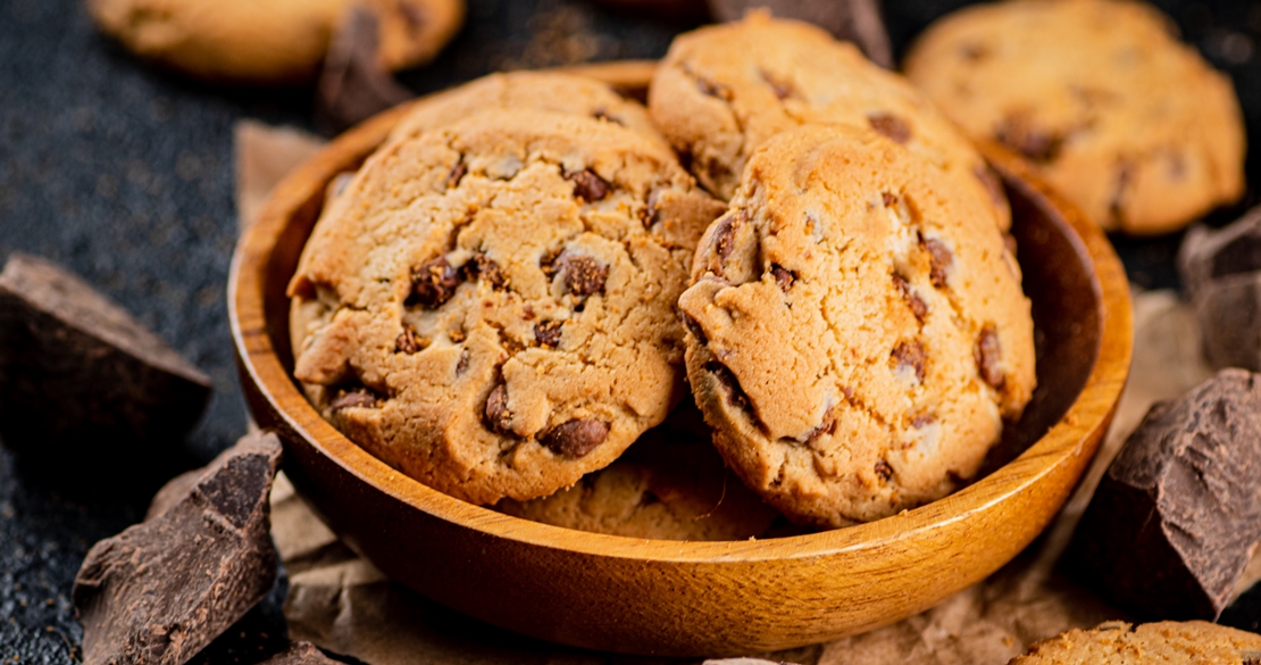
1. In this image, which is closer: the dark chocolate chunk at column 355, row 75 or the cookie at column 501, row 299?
the cookie
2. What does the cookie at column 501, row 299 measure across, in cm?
Around 8 cm across.
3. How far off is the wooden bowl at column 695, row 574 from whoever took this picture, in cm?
The depth is 27 cm.
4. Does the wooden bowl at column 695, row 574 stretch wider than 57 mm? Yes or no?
Yes.
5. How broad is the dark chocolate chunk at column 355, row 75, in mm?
Around 25 mm, I'd say.
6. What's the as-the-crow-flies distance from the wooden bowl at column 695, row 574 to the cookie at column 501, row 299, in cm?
Roughly 6 cm.
